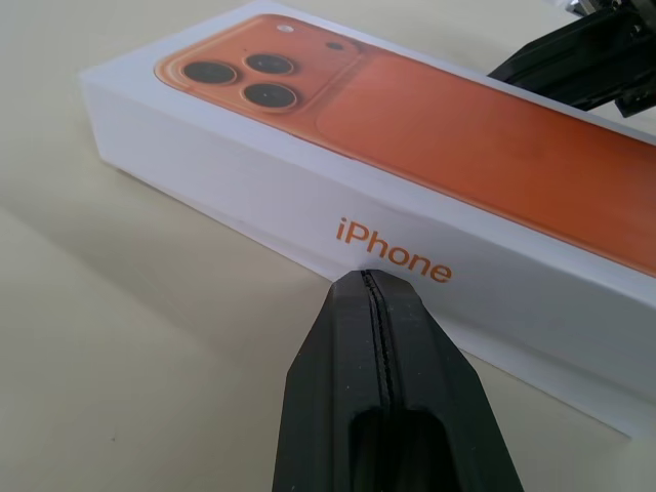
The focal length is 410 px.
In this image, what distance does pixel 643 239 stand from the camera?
0.09 metres

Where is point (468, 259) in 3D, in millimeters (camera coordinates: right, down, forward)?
(30, 2, 85)

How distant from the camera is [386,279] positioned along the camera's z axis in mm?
88

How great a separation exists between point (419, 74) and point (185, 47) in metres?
0.08

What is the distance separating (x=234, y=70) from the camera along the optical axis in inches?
4.54

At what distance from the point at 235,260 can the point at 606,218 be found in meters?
0.09

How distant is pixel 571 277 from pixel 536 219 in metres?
0.01

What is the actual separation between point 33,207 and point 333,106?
0.09m

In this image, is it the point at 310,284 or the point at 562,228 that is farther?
the point at 310,284

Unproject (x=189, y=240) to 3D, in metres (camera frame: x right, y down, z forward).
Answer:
(-0.039, -0.003, 0.113)

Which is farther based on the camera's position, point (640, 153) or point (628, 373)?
point (640, 153)

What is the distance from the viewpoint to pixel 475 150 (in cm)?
10.4

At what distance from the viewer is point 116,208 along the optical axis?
116 mm

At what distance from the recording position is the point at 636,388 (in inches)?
3.53

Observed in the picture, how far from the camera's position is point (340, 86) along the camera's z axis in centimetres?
11.9

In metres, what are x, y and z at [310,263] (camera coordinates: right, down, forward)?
(-0.005, 0.004, 0.110)

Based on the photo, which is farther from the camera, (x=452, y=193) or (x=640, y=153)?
(x=640, y=153)

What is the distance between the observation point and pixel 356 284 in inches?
3.33

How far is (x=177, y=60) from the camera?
115 mm

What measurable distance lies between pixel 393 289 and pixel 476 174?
0.121 ft

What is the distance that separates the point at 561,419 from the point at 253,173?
0.10 meters
